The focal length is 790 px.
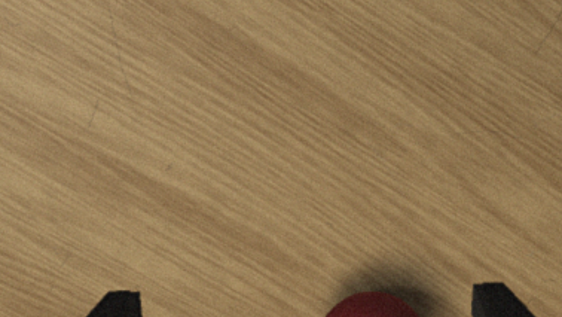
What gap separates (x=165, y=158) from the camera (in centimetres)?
28.9

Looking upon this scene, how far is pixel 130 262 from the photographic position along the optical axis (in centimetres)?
30.4

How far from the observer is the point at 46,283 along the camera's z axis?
1.008ft

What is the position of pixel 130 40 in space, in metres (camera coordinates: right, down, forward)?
(-0.052, -0.040, 0.274)

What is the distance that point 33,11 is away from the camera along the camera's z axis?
0.27m

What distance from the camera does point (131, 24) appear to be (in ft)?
0.89

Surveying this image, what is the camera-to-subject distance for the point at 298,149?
0.947ft

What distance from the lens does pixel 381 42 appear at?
27.5 cm

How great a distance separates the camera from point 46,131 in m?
0.28

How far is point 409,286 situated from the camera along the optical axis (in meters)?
0.31
